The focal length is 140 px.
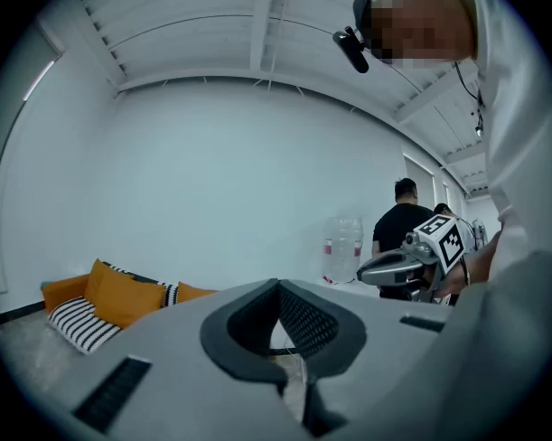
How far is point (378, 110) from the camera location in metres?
1.226

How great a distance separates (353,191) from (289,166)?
2.310 ft

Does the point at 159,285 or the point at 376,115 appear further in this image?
the point at 376,115

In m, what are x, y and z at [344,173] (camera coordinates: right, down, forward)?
(0.702, -0.482, 1.258)

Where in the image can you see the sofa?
(122,292)

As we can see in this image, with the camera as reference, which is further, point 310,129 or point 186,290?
point 310,129

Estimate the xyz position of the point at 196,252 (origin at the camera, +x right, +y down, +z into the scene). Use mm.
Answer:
(-627, 258, 986)

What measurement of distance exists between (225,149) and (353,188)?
4.242ft

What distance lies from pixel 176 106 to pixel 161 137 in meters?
0.433

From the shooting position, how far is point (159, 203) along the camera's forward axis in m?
0.954

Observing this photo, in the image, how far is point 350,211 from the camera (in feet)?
4.044

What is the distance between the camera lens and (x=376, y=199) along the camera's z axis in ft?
4.299

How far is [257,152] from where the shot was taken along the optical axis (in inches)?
44.27

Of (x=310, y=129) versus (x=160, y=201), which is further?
(x=310, y=129)

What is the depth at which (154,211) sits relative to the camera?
0.942 meters

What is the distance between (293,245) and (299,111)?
1399 millimetres

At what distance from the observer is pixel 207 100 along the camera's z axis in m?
1.066

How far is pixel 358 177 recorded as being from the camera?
50.65 inches
